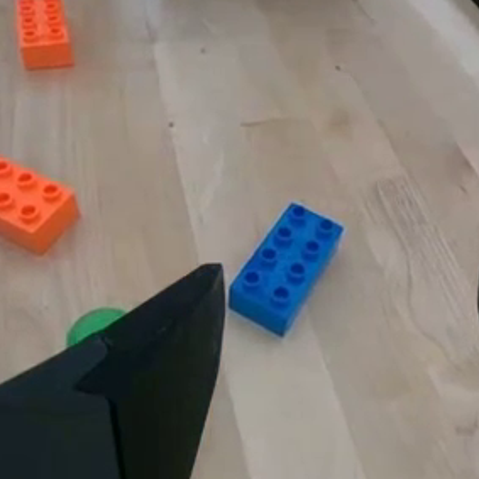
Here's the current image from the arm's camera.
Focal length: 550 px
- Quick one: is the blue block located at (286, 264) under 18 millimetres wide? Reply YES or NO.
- NO
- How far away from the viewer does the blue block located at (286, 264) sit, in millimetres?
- The blue block located at (286, 264) sits about 265 millimetres away.
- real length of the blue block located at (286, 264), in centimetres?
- Looks like 6.5 centimetres.
